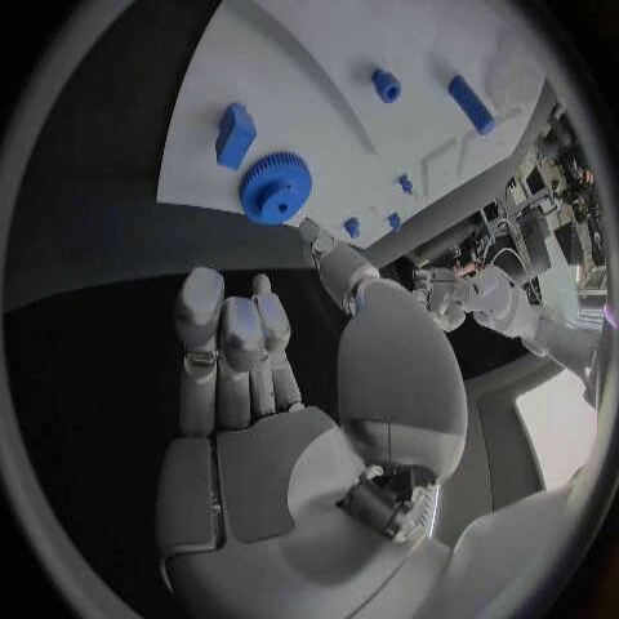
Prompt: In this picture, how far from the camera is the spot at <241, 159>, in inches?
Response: 2.9

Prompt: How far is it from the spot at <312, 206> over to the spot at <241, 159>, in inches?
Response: 4.7

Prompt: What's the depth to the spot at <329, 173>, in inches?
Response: 5.6

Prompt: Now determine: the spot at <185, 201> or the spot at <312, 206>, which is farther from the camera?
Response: spot at <312, 206>

